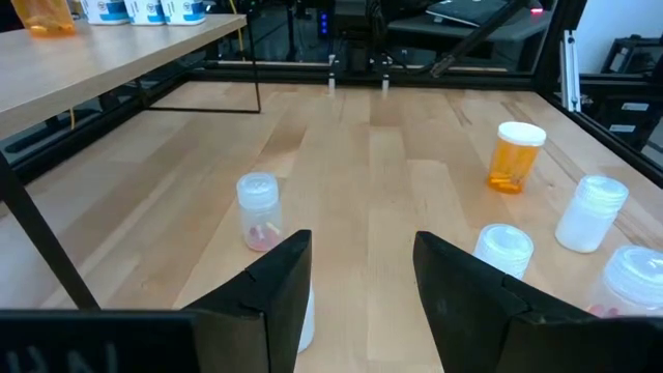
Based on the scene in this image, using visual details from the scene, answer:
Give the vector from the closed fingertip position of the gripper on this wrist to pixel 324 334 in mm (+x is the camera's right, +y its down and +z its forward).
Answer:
(-17, 78, 116)

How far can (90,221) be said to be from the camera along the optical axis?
0.32 meters

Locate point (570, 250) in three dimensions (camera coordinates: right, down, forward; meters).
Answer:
(0.209, 0.053, 0.294)

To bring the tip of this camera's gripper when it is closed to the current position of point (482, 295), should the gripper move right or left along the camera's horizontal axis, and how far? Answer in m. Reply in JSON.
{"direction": "right", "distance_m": 0.019}

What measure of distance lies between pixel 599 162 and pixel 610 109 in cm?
33.7

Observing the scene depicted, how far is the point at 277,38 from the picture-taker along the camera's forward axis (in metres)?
3.28

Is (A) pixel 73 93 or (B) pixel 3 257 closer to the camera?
(A) pixel 73 93

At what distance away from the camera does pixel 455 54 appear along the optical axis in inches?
25.72

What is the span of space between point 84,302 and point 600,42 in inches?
158.67

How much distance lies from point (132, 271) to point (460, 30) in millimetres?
942

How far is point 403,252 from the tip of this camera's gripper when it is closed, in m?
0.19

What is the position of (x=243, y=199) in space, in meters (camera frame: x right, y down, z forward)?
(-0.071, 0.007, 0.264)

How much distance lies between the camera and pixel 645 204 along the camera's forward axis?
352mm

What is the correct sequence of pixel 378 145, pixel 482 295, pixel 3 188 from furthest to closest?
pixel 378 145
pixel 3 188
pixel 482 295

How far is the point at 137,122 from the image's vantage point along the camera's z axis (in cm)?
52.6

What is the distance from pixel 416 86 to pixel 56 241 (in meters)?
0.65

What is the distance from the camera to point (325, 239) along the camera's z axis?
0.30 m

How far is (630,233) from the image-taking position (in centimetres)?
31.3

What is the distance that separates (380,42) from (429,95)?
0.463 ft

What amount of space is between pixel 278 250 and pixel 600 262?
0.31 meters

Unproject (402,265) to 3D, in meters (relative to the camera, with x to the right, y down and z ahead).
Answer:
(0.056, 0.063, 0.278)

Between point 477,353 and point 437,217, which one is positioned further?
point 437,217

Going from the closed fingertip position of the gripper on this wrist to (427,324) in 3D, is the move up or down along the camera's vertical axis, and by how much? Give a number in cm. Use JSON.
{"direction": "down", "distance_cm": 7.5}

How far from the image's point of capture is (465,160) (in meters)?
0.43

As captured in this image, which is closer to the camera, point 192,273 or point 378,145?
point 192,273

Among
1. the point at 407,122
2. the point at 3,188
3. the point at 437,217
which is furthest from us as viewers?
the point at 407,122

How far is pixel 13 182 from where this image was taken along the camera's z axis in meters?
0.16
